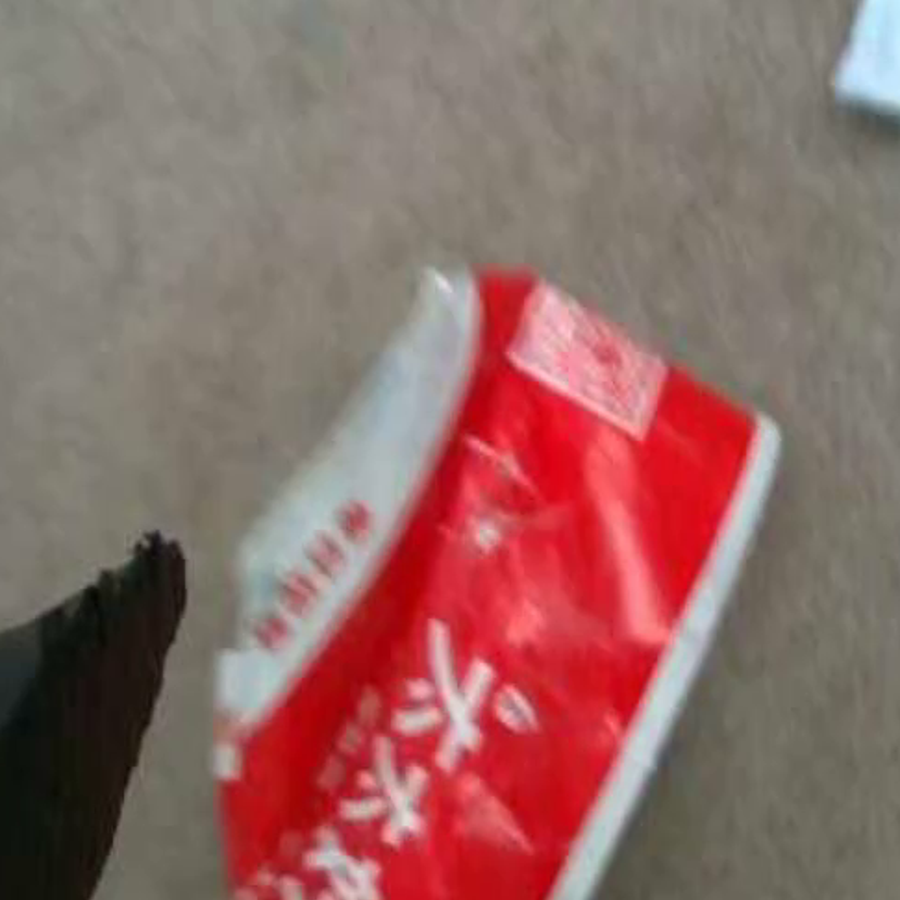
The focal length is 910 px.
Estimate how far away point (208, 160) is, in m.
0.327
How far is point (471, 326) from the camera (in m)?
0.213
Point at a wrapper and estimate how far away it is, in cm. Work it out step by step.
Location: (482, 702)
Edge pixels: (239, 610), (639, 799)
Size in the image = sqrt((639 - 239)**2 + (799 - 610)**2) = 442 px
Real size ~ 9.4 cm
Depth = focal length * real size / size in the image = 910 * 9.4 / 442 = 19.4 cm
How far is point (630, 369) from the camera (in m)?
0.231
